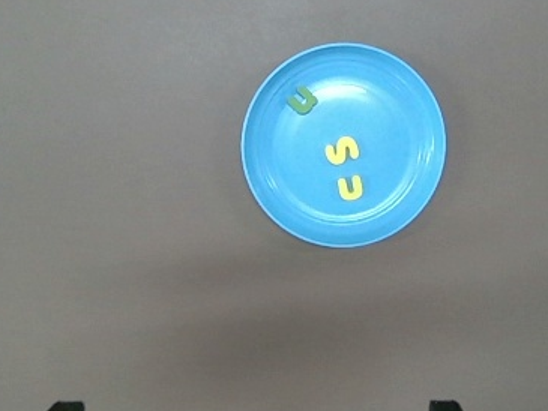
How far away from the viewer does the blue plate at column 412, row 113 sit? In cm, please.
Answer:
56.4 cm
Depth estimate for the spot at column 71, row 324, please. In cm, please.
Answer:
62.3 cm
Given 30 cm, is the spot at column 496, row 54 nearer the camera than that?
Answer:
No
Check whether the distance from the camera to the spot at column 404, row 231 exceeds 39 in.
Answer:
No
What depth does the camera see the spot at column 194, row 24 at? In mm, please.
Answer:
568 mm
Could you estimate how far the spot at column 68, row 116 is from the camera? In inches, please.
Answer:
23.1 in
